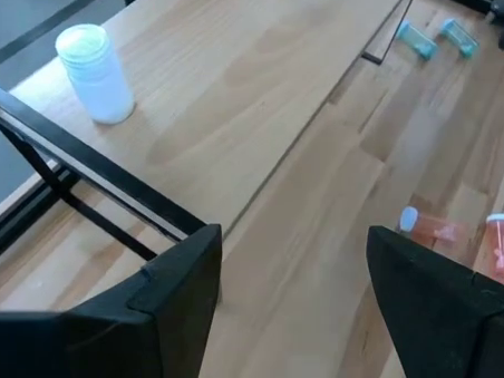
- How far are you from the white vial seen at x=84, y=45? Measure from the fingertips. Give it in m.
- 0.191 m
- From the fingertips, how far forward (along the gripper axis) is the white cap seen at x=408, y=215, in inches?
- 10.1 in
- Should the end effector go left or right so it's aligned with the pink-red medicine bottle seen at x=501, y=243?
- Right
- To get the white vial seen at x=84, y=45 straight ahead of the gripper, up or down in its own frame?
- Up
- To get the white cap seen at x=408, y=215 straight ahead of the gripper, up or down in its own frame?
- Down
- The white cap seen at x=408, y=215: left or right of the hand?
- Right
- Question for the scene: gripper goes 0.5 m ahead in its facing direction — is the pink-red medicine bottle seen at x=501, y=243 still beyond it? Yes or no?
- No
